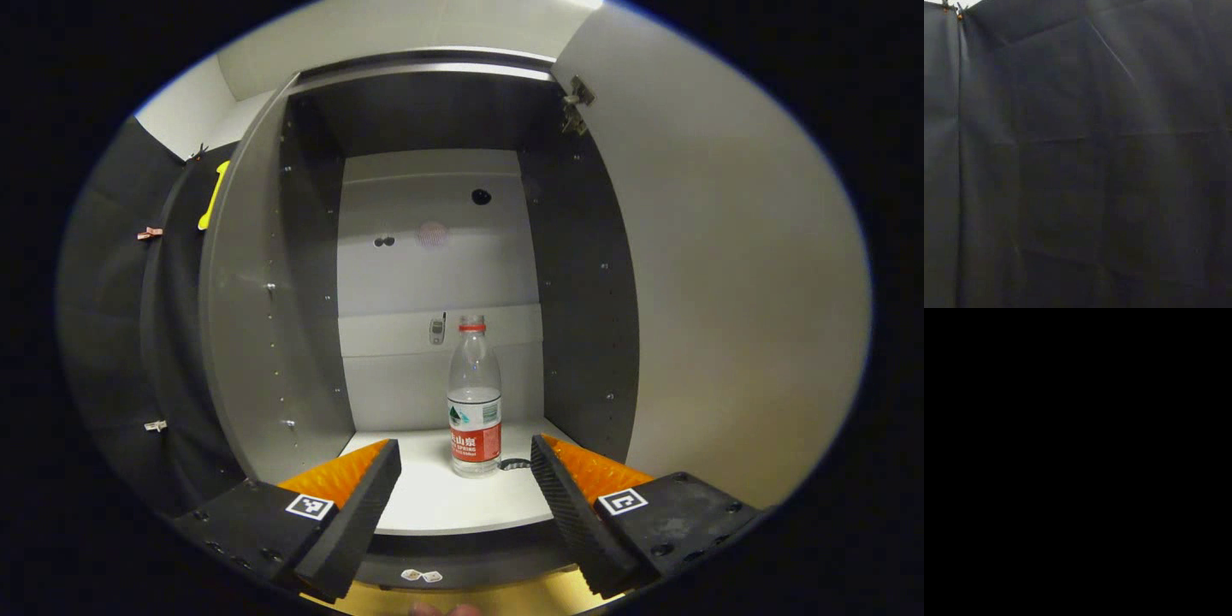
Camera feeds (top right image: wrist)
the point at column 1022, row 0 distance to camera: 852 millimeters
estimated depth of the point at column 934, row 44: 974 millimeters
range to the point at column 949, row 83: 991 millimeters
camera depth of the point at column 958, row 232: 980 millimeters
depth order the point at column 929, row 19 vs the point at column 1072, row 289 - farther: the point at column 929, row 19
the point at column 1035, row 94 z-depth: 827 millimeters
